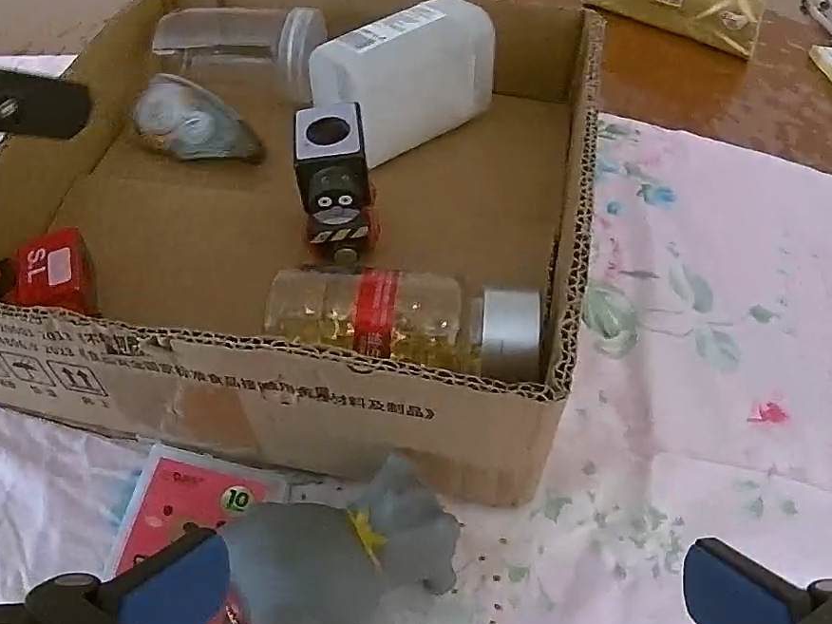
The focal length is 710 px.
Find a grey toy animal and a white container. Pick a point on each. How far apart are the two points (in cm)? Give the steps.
Grey toy animal: at (311, 571), depth ≈ 19.8 cm
White container: at (416, 69), depth ≈ 29.6 cm
Difference in the image plane ≈ 19.5 cm
Depth difference = 29.6 - 19.8 = 9.8 cm
Total distance = sqrt(difference in the image plane^2 + depth difference^2) = sqrt(19.5^2 + 9.8^2) = 21.8 cm
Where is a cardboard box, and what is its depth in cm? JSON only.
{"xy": [490, 202], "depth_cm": 32.2}
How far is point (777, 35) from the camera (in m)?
0.48
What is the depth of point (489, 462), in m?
0.22
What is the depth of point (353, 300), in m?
0.23
